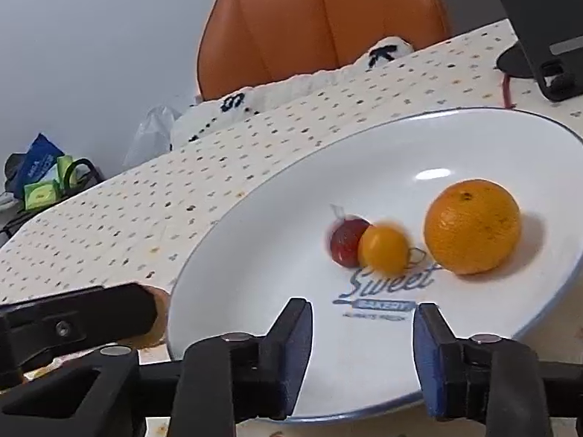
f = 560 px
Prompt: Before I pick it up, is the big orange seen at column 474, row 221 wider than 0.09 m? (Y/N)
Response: N.

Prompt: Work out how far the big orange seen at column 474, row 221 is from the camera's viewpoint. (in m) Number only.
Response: 0.222

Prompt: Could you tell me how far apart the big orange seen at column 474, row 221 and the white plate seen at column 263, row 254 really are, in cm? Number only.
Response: 12.8

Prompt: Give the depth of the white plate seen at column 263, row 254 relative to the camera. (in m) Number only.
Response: 0.299

